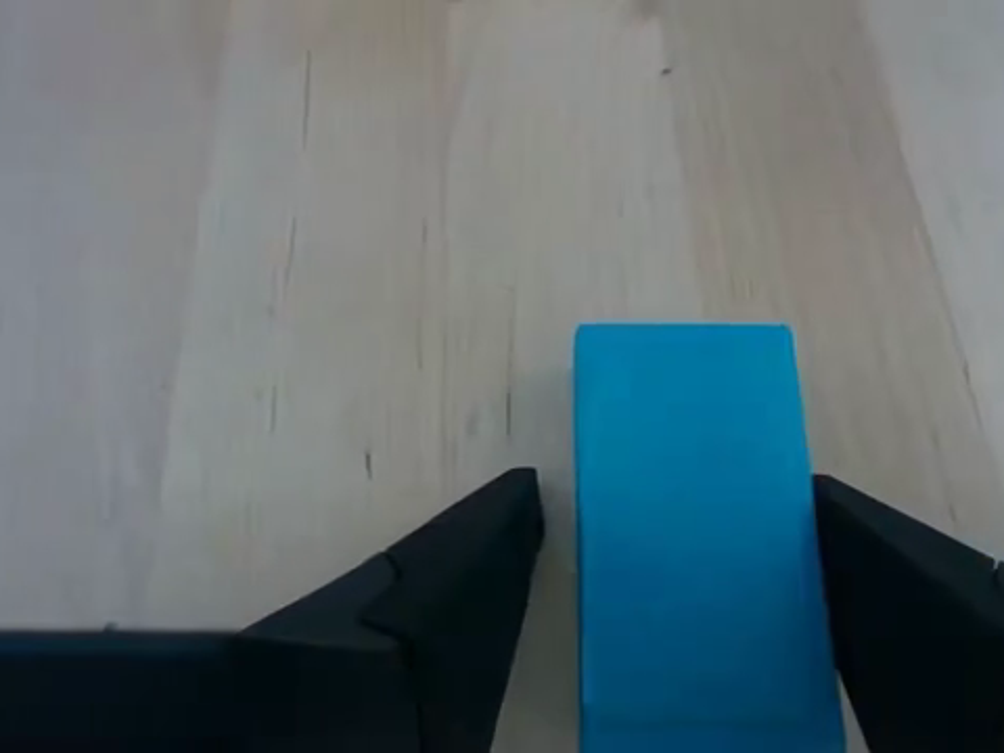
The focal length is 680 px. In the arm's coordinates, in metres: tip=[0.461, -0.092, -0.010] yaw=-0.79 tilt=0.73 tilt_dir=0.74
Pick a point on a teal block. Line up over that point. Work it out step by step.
Teal block: at (687, 419)
Going straight down, the gripper lands at: (664, 501)
Gap right in the picture ≈ 0.000 m
Gap up in the picture ≈ 0.006 m
Picture right, in the arm's axes = (cos(yaw), sin(yaw)) = (cos(-0.79), sin(-0.79)) = (0.704, -0.710)
Picture up, in the arm's axes = (-sin(yaw), cos(yaw)) = (0.710, 0.704)
Move = gap right × picture right + gap up × picture up = 0.000 × (0.704, -0.710) + 0.006 × (0.710, 0.704) = (0.004, 0.004) m
New position = tip + move = (0.461, -0.092) + (0.004, 0.004) = (0.465, -0.088) m
Length of the move = √(0.004² + 0.004²) = 0.006 m
Lined up before the move (within 0.02 m)? 0.006 < 0.02, so yes
